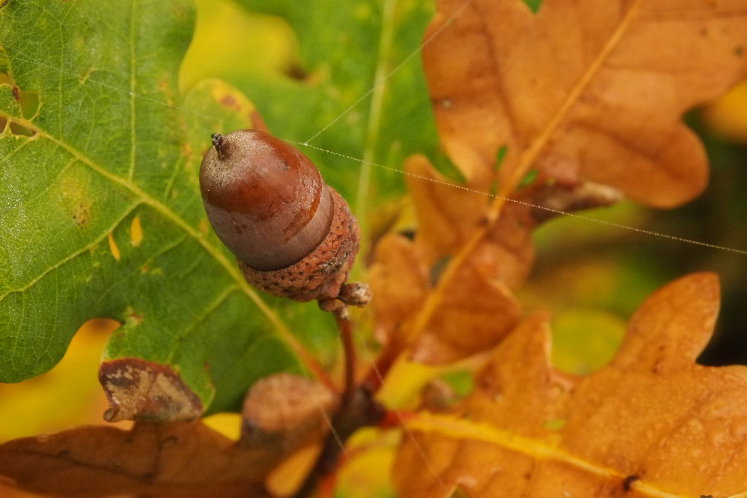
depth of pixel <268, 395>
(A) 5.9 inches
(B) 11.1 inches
(A)
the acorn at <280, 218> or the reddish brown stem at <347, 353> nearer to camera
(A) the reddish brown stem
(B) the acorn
(B)
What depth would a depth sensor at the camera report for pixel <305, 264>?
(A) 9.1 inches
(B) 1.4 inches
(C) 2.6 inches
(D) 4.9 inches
(D)
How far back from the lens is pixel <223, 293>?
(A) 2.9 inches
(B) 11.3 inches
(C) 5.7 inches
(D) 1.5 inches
(C)
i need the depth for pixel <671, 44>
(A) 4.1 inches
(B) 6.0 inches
(B)
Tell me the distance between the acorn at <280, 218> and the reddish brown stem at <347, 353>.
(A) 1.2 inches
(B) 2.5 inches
(A)
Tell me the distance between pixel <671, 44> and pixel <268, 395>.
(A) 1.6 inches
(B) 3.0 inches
(B)
